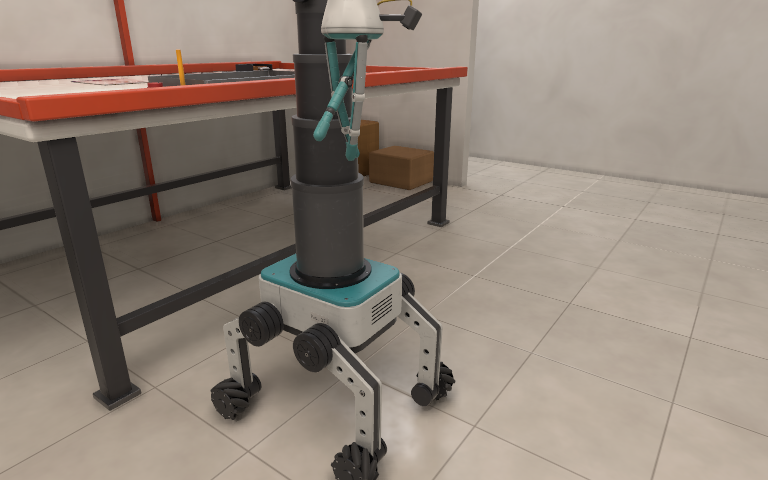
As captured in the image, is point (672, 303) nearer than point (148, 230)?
Yes

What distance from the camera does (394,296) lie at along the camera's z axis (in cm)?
118.4

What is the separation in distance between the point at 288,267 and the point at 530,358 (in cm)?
82.3

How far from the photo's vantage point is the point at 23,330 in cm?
168.5

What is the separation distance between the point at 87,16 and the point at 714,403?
2.831m

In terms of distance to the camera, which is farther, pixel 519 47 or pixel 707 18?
pixel 519 47

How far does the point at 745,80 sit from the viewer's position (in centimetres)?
305.6

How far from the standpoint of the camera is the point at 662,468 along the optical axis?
114.5cm

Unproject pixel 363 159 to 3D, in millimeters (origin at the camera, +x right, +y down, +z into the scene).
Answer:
(-148, -582, 3583)

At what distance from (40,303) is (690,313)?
240.7 cm

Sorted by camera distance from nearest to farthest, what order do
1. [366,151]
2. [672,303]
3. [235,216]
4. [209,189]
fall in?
1. [672,303]
2. [235,216]
3. [209,189]
4. [366,151]

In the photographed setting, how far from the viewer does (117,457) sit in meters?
1.170

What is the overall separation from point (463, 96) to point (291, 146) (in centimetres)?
121.4

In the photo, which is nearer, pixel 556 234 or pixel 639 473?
pixel 639 473

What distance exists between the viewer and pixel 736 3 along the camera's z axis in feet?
9.755

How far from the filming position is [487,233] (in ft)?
8.407

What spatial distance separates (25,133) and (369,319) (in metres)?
0.820

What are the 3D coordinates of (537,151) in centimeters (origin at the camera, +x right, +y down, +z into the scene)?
(122.4, -70.6, 395.0)

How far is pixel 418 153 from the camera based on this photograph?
335.6 cm

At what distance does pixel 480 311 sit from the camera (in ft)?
5.954

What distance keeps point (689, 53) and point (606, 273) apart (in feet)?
6.515

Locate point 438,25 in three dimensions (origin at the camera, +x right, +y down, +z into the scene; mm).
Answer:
(346, -1361, 3143)

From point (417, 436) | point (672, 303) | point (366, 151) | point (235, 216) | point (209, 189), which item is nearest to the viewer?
point (417, 436)
